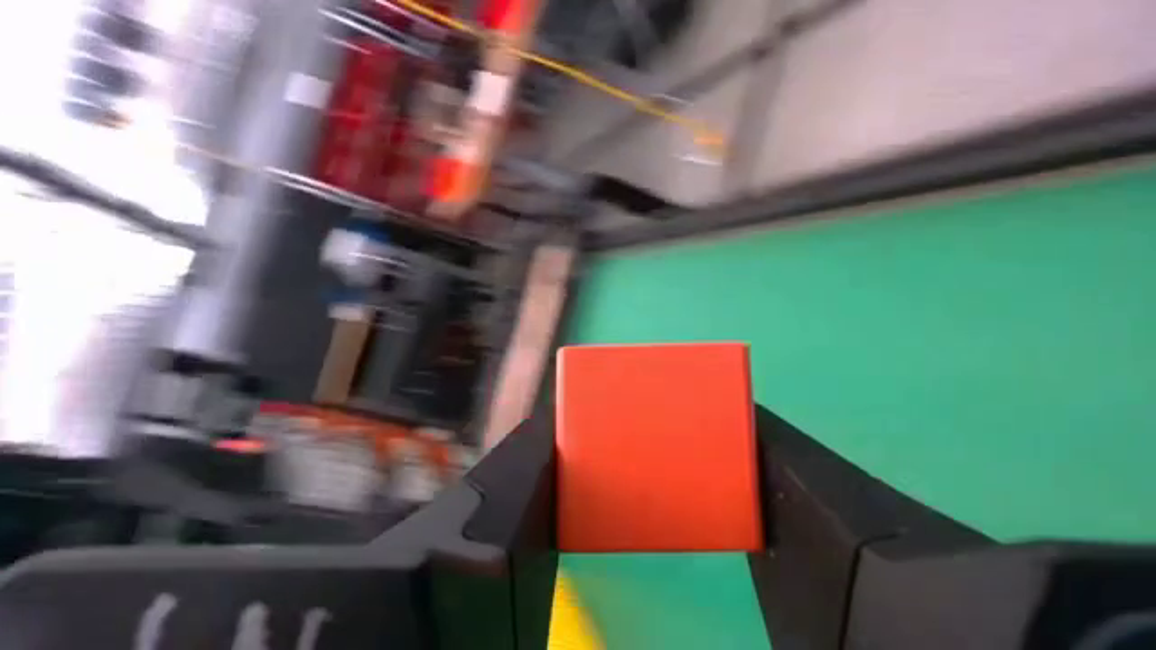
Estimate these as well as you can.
I need the width of the red block at [654, 448]. In centimeters, please.
=> 2.9 centimetres
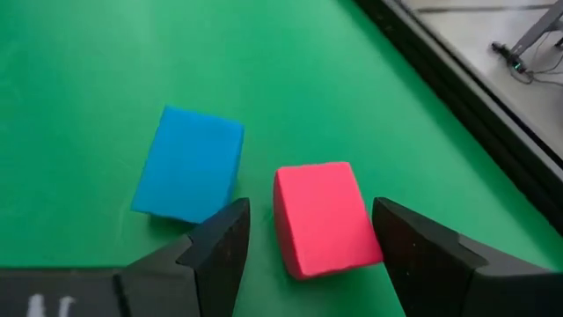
I need the width of the blue block at [190, 165]. In centimeters, please.
=> 3.1 centimetres
